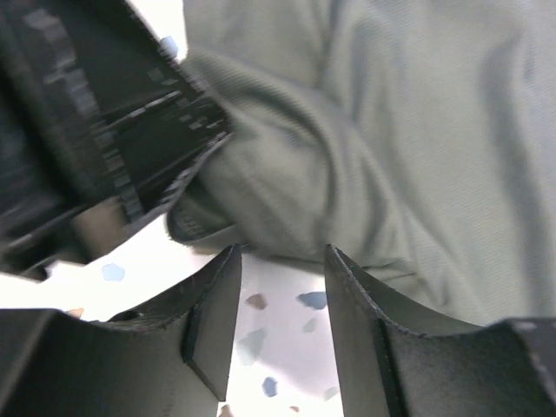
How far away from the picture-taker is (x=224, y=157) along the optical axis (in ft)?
0.49

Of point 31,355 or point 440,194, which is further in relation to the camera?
point 440,194

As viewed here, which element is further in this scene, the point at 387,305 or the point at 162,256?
the point at 162,256

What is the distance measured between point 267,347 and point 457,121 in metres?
0.15

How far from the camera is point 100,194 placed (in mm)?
67

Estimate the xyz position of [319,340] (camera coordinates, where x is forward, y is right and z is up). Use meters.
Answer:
(0.168, 0.017, -0.063)

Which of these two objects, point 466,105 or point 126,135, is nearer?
point 126,135

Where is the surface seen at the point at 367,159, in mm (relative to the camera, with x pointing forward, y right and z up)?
(161, 39, 26)

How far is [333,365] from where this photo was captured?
0.17 m

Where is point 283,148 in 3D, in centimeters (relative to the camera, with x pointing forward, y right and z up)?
(15.2, -0.1, 2.9)

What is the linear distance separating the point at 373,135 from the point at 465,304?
0.09 meters

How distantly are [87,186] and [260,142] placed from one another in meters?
0.09

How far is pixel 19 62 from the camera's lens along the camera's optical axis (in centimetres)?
5.6

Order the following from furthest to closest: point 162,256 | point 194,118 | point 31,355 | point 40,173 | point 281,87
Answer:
point 162,256
point 281,87
point 194,118
point 40,173
point 31,355

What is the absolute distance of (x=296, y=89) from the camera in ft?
0.52

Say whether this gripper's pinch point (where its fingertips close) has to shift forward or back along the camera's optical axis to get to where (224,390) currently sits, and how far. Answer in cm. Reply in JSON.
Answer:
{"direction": "back", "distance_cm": 3.7}

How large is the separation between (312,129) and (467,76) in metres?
0.08

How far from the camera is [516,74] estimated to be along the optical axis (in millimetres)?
156

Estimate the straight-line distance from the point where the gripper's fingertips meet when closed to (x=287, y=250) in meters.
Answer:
0.01

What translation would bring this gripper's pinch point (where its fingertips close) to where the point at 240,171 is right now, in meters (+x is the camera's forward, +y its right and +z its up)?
(0.000, -0.018, 0.036)

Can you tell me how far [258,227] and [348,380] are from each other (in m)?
0.08

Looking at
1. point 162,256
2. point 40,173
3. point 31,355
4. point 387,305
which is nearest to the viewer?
point 31,355

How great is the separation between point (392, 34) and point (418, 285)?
12.4 cm

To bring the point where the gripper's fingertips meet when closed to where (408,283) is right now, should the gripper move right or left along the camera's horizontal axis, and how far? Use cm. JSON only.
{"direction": "right", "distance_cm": 6.1}

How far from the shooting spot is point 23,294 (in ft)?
0.62

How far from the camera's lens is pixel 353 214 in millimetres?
155

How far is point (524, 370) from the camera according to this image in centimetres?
3.2
